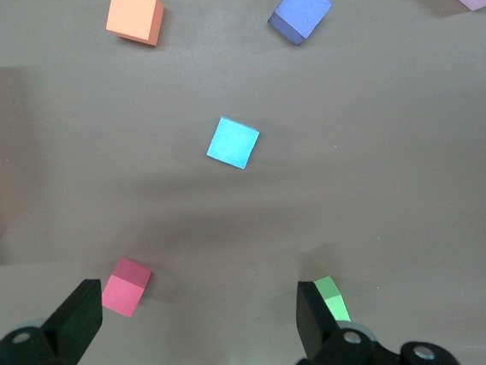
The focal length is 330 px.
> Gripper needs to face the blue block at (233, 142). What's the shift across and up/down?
Right by 27 millimeters and up by 63 millimeters
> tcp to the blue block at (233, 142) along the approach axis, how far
Roughly 332 millimeters
